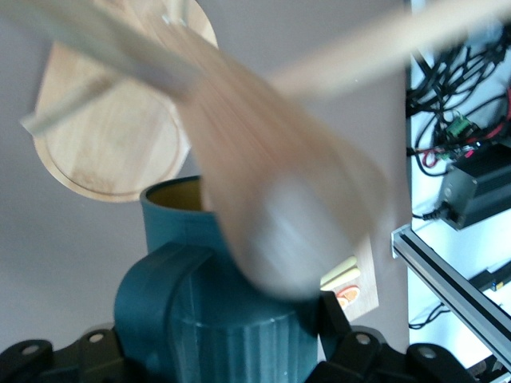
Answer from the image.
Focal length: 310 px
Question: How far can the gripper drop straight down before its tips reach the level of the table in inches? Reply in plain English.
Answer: I'd estimate 8.7 inches.

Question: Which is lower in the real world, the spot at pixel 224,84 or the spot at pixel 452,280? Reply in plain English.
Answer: It's the spot at pixel 452,280.

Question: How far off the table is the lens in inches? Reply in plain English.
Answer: The camera is at 12.5 inches.

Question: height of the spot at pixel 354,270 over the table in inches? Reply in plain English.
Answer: Its height is 0.9 inches.

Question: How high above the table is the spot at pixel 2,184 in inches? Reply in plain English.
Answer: Its height is 0.0 inches.

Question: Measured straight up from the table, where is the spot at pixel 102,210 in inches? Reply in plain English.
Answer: It's 0.0 inches up.

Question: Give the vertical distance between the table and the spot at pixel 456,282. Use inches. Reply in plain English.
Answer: It's 5.1 inches up.

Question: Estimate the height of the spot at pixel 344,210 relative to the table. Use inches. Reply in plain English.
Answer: Its height is 9.6 inches.

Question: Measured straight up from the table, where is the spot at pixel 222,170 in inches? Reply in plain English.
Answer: Its height is 9.3 inches.

